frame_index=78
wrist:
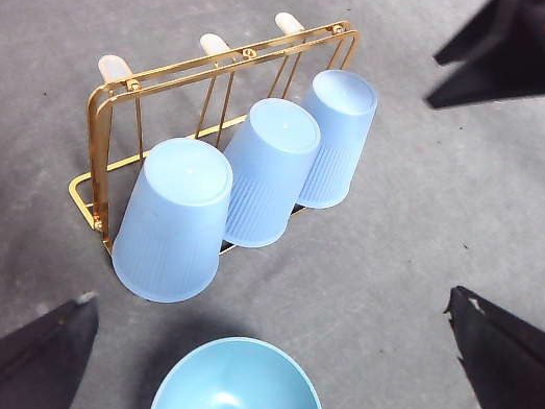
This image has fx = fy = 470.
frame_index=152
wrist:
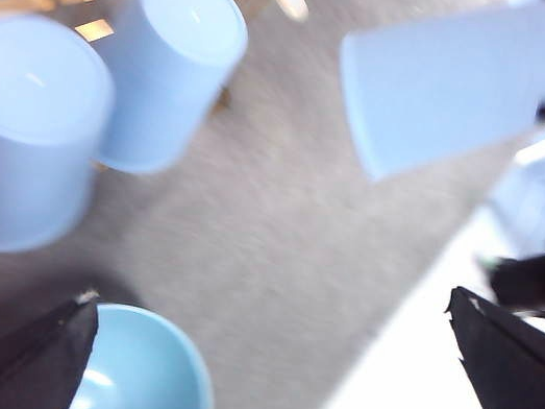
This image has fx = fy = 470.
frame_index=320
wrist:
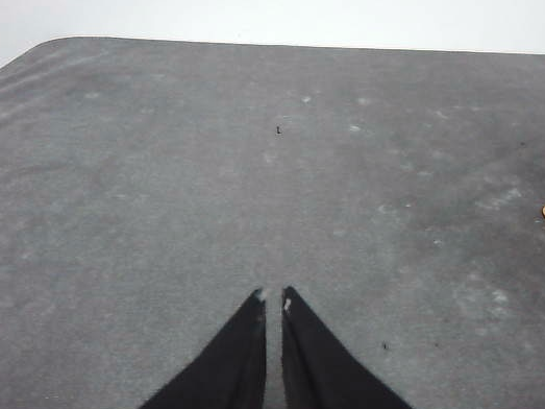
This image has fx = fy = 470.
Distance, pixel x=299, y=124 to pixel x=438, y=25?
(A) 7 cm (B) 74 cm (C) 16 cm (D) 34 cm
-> D
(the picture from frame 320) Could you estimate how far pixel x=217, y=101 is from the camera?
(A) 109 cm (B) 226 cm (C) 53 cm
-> C
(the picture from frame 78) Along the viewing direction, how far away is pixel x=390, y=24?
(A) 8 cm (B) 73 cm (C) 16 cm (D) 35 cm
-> B
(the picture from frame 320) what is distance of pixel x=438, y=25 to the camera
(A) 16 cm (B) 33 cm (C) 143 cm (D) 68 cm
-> D
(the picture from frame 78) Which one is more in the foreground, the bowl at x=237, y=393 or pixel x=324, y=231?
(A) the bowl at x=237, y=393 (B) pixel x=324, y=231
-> A
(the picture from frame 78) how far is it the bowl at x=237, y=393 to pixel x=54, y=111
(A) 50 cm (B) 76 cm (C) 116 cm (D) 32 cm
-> D
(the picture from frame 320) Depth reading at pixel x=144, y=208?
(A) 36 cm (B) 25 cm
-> A
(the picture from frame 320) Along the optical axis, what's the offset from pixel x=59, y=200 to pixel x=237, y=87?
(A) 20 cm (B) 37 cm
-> A
